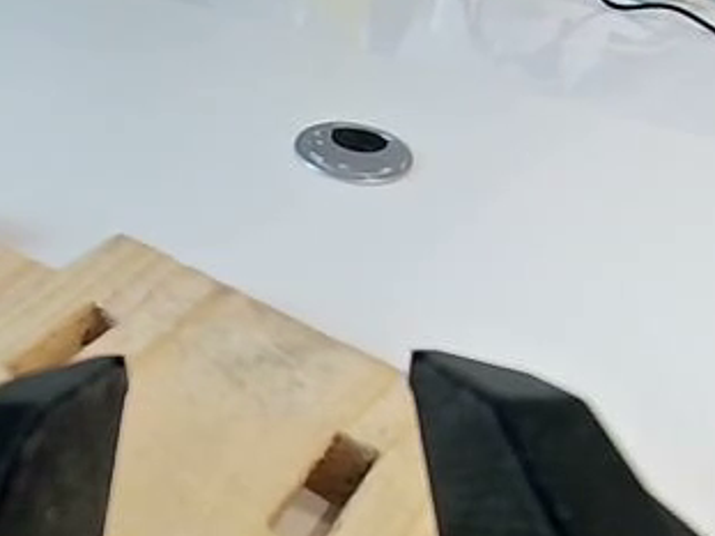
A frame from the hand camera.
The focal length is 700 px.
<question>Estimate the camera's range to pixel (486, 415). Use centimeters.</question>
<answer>Looks like 7.6cm.</answer>
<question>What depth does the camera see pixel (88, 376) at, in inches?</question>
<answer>About 3.3in.</answer>
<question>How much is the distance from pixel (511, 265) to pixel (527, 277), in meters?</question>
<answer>The distance is about 0.009m.</answer>
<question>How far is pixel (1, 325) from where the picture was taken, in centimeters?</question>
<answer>18.5cm or so.</answer>
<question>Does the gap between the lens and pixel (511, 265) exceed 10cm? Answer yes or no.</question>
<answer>yes</answer>
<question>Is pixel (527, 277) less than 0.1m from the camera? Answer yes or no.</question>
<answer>no</answer>
